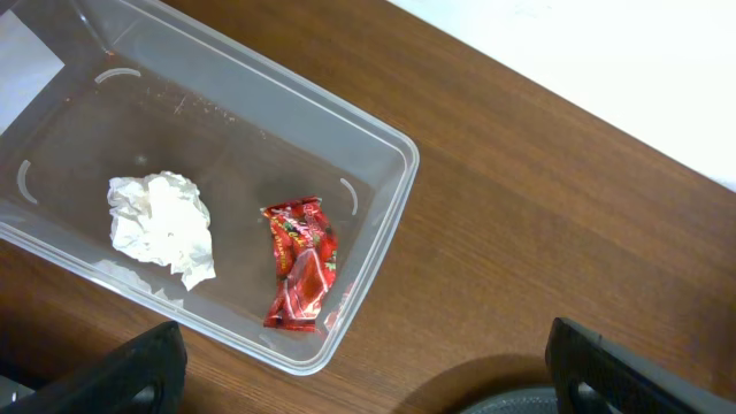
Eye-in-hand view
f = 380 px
For the fingertips to be even with the red wrapper at pixel (305, 239), the arm must advance 0.205 m.
The along-axis distance from the fingertips to the tissue wad at pixel (159, 234) works out to 0.184 m.
In the left-right direction, the red wrapper at pixel (305, 239) is displaced from the claw by 0.055 m to the left.
In the photo, the tissue wad at pixel (159, 234) is found to the left of the gripper.
